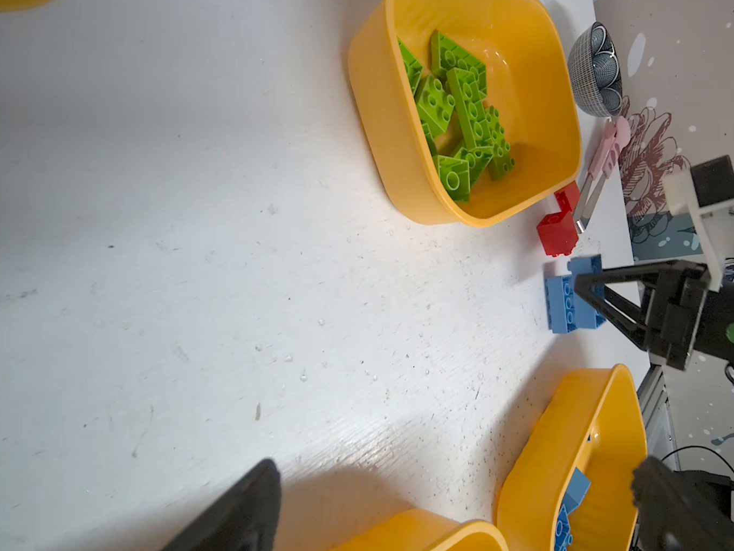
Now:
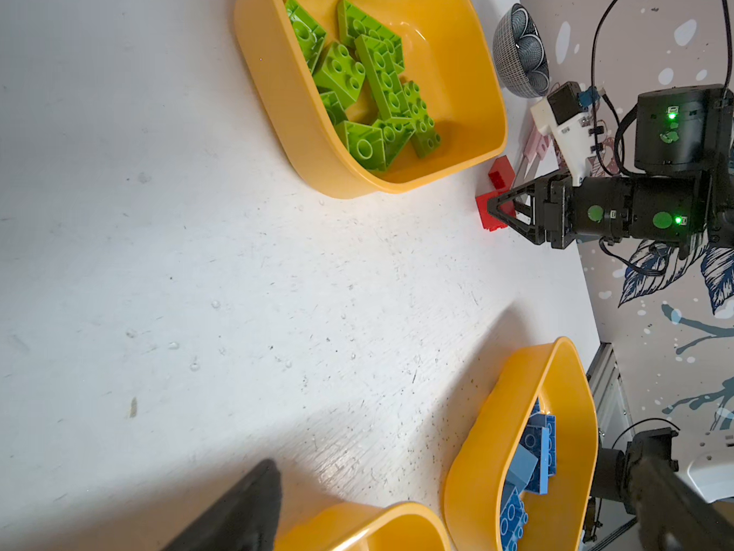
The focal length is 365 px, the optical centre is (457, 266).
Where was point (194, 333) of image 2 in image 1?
[304, 348]
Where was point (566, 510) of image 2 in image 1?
[612, 537]
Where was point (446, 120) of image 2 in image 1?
[520, 143]
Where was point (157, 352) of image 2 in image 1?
[276, 363]
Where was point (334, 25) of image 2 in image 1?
[427, 56]
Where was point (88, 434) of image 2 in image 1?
[226, 432]
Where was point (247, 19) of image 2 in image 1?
[363, 63]
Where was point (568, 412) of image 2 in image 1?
[619, 437]
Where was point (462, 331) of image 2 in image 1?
[521, 350]
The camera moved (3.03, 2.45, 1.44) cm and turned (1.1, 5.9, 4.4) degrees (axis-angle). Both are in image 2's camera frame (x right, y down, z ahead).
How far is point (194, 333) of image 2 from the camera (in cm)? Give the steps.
Same point in image 1: (304, 348)
Lens distortion: small
Without the rotation = (304, 348) rotated by (-1.1, -5.9, -4.4) degrees = (264, 373)
Disparity in x = 264 - 194 = 70 px
Pixels from centre = 264 - 457 = -193 px
Depth = (focal length · move right - pixels from centre · move ahead) / disparity = (365 · 3.03 - (-193) · 1.44) / 70 = (1105.95 - (-277.92)) / 70 = 1383.87 / 70 = 19.8 cm
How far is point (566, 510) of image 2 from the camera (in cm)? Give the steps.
Same point in image 1: (612, 537)
Lens distortion: small, but non-square pixels can throw off triangulation
Estimated depth ≈ 40.7 cm
